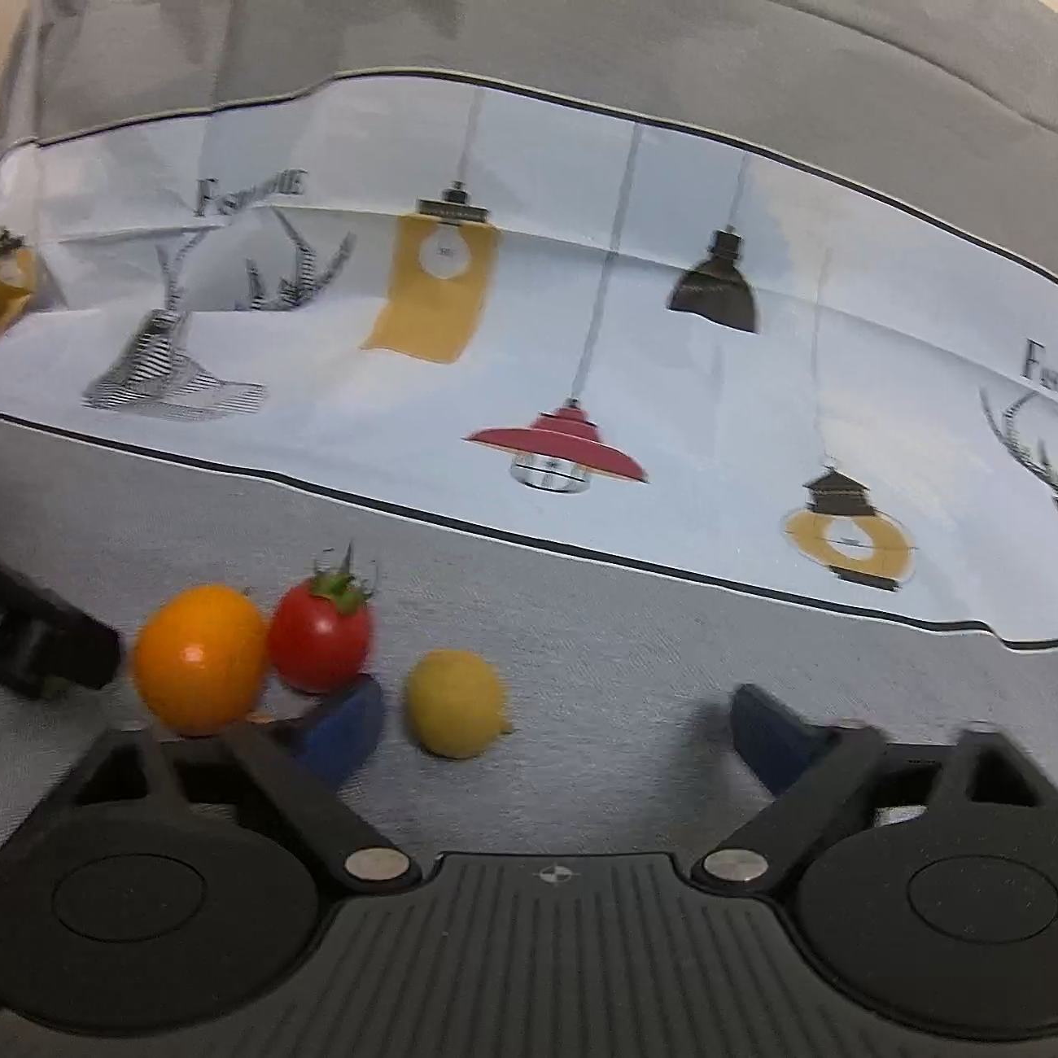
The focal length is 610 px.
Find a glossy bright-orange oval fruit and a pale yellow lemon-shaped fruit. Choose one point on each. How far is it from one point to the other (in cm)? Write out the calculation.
Glossy bright-orange oval fruit: at (200, 660), depth ≈ 12.5 cm
Pale yellow lemon-shaped fruit: at (456, 705), depth ≈ 13.7 cm
Offset in the image plane ≈ 6.2 cm
Depth offset = 13.7 − 12.5 = 1.2 cm
Distance = √(offset in the image plane² + depth offset²) = √(6.2² + 1.2²) = 6.3 cm
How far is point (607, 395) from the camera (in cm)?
30.9
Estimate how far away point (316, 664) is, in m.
0.14
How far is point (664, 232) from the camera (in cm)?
33.1
